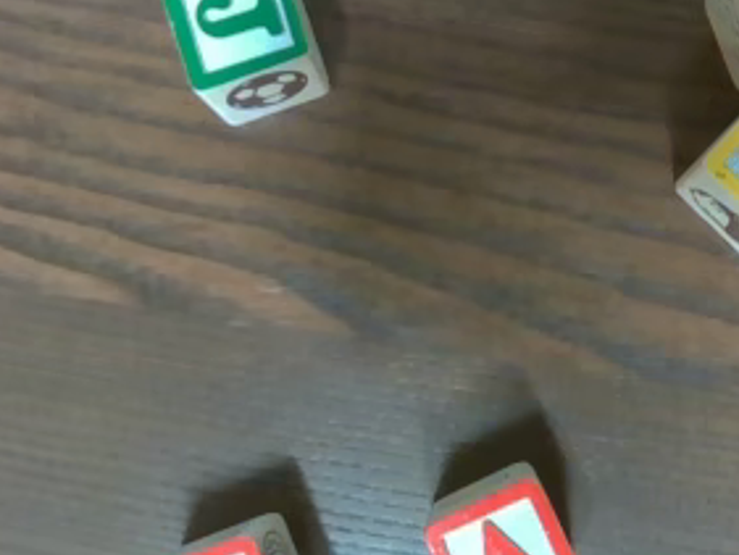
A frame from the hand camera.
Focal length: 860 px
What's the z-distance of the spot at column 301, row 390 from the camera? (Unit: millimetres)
~234 millimetres.
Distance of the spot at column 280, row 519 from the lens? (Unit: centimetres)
~22.6 centimetres.
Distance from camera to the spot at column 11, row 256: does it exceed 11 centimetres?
Yes.
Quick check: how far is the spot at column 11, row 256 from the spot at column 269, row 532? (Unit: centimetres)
~10.6 centimetres.
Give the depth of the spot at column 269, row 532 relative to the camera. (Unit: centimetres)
~21.5 centimetres.
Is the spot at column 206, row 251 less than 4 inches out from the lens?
No.
